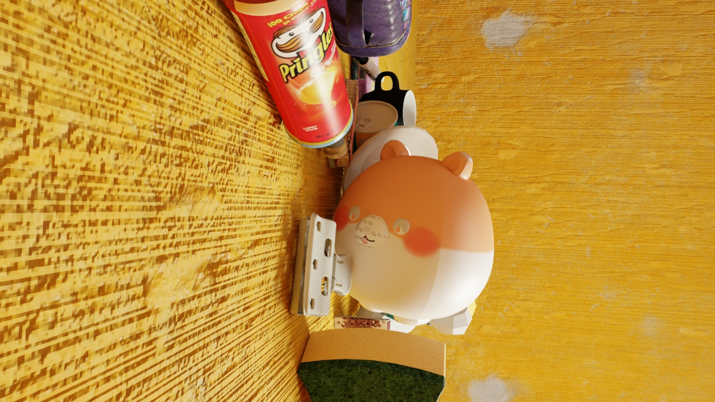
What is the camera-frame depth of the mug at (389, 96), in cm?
100.2
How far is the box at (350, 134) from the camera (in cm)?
86.4
